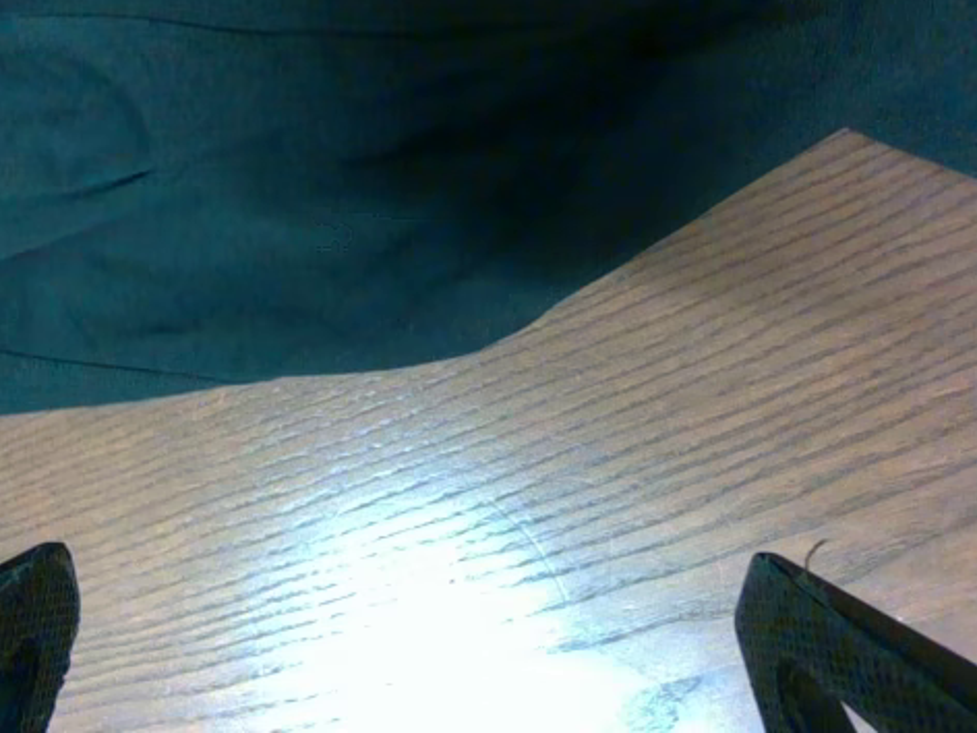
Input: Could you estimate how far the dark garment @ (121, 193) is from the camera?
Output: 8.4 inches
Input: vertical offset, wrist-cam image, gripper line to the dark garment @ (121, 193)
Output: 1.2 inches up
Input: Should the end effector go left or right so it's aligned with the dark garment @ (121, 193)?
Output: left
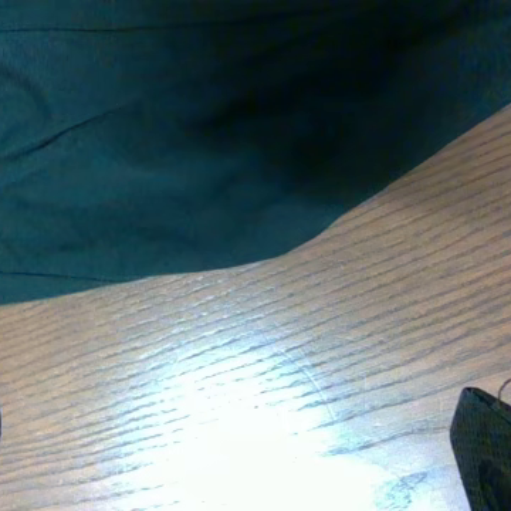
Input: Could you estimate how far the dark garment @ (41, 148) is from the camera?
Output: 8.2 inches
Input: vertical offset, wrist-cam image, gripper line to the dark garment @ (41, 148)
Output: 1.1 inches up
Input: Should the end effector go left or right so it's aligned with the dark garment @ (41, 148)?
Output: left
